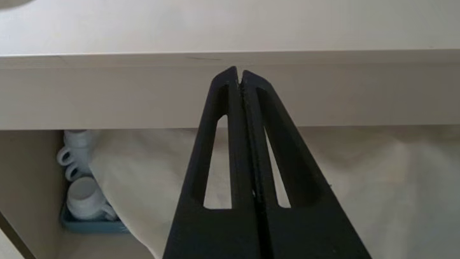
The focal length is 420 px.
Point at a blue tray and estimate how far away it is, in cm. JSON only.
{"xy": [77, 225], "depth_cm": 74.4}
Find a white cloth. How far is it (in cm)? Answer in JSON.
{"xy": [425, 181], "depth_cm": 62.3}
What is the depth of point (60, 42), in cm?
36.1
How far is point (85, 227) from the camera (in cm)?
74.9
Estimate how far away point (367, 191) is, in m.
0.631
